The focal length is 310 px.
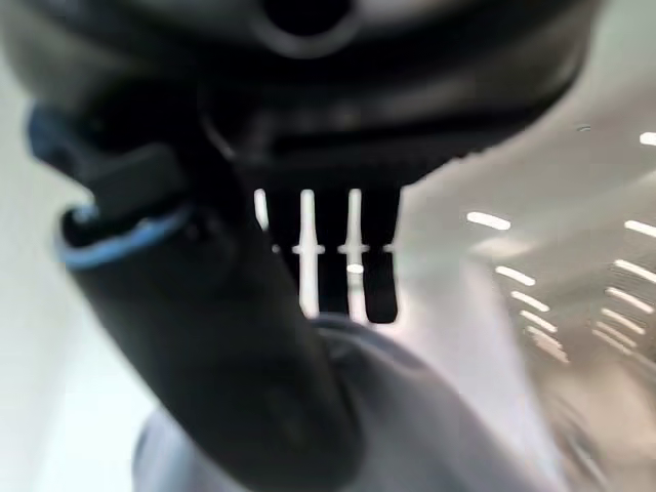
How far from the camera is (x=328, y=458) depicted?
6.6 cm

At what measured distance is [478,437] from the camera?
7.4 centimetres

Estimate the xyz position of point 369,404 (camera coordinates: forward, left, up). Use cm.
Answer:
(6.9, -0.9, -3.3)

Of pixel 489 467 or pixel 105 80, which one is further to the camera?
pixel 489 467

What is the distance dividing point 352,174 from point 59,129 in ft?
0.171

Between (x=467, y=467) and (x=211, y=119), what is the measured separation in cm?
8.8

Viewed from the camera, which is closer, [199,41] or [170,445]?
[199,41]

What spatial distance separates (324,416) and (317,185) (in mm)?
52

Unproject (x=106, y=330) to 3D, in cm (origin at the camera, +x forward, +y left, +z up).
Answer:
(5.2, 3.7, -1.3)

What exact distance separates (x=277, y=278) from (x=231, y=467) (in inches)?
1.59

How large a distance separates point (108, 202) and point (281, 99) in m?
0.031

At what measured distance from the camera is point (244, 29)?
1.60 inches

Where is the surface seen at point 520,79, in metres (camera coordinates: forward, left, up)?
(0.048, -0.030, 0.028)

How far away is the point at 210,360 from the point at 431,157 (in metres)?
0.055

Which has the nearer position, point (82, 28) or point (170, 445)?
point (82, 28)

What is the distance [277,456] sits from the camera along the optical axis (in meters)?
0.063

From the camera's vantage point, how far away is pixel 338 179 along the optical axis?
72 millimetres

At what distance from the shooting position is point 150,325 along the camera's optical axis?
5.1 cm

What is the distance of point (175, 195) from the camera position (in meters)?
0.048

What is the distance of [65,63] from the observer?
43 mm

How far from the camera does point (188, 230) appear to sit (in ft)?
0.155
